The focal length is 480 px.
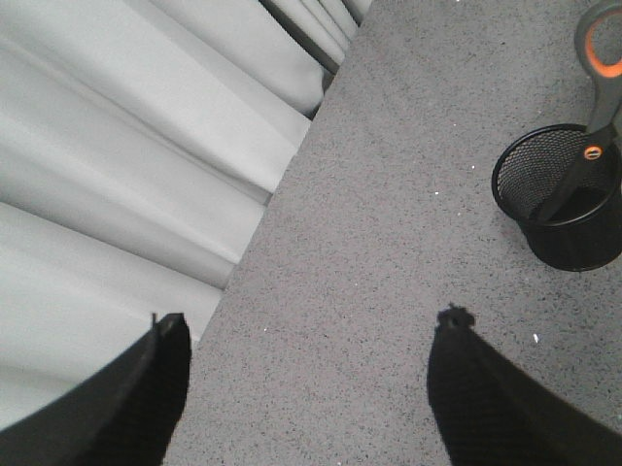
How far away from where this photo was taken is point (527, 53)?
55.2 centimetres

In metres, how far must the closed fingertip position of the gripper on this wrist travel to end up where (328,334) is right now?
0.416

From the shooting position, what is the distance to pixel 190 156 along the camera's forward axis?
0.611 metres

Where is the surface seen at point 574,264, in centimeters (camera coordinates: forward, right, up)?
(39.7, 21.6, -4.2)

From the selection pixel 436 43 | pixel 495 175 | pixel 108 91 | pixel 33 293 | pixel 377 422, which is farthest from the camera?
pixel 436 43

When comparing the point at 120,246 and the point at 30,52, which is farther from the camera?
the point at 120,246

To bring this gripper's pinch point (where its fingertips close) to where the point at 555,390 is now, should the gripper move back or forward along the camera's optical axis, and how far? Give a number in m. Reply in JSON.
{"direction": "forward", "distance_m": 0.262}

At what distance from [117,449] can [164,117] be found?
1.759ft

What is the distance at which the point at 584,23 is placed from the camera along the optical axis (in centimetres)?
28.5

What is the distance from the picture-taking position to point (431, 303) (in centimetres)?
47.1

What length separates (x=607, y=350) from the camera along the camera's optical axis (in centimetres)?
37.2

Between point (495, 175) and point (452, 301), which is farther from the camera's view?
point (452, 301)

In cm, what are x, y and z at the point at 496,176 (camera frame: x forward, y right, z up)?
(38.8, 14.9, 3.0)

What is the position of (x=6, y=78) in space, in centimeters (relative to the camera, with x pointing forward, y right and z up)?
(44.0, -27.8, 12.4)

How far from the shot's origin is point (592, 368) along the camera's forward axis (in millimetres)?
372

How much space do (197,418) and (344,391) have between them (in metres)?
0.198

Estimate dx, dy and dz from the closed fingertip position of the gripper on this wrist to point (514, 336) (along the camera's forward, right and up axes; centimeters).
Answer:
(29.7, 17.4, -7.2)

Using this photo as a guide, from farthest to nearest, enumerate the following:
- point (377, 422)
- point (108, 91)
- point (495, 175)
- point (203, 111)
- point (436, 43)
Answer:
point (436, 43)
point (203, 111)
point (108, 91)
point (377, 422)
point (495, 175)

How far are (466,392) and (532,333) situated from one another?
357 millimetres

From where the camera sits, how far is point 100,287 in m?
0.507

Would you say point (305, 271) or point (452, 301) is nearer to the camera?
point (452, 301)

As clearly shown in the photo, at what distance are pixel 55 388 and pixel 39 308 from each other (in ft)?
0.318

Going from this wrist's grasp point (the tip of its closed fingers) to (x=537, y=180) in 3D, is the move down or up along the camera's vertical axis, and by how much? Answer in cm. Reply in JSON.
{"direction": "up", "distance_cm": 6.1}

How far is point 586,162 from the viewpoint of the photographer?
1.172 feet

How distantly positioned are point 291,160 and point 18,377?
1.369 feet

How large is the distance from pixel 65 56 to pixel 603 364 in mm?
555

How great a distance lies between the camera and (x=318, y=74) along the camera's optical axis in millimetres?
772
